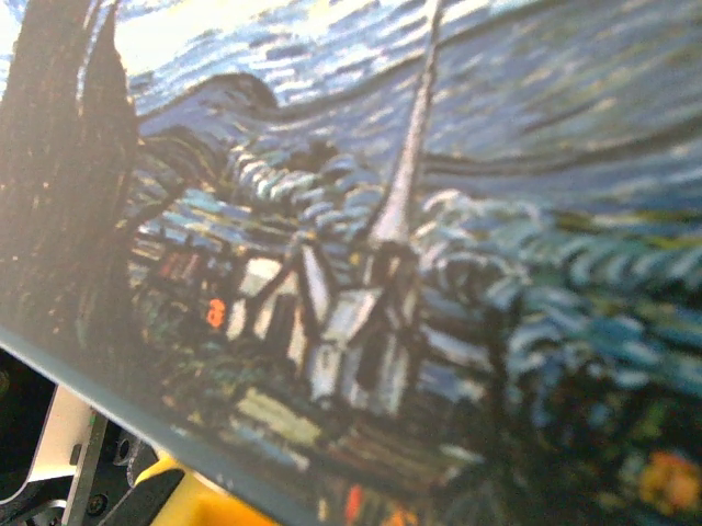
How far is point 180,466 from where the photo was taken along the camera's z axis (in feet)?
0.215

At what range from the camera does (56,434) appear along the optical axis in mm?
136

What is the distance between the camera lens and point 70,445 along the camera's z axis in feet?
0.455
